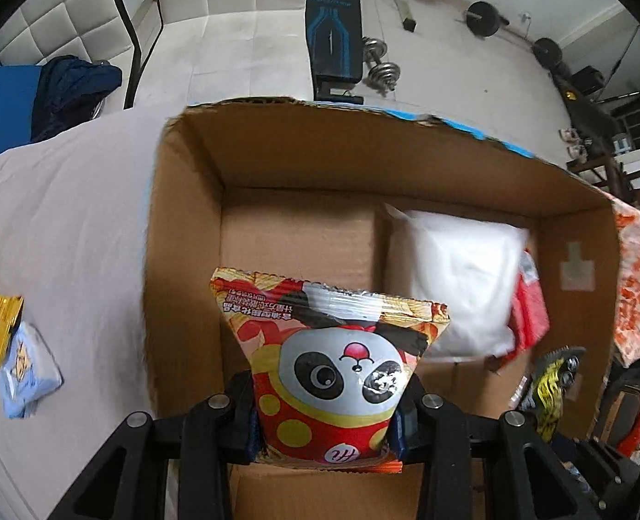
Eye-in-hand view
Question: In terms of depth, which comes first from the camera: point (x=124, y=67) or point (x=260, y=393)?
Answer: Point (x=260, y=393).

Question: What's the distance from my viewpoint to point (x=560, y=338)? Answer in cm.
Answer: Approximately 20.1 cm.

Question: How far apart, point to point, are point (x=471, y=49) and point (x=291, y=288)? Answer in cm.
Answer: Approximately 170.4 cm.

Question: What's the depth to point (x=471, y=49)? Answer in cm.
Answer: Approximately 104.1 cm.

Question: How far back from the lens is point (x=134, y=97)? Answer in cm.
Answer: Approximately 43.6 cm.

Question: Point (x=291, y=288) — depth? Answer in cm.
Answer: Approximately 8.5 cm.

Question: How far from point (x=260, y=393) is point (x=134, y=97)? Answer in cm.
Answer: Approximately 65.4 cm.

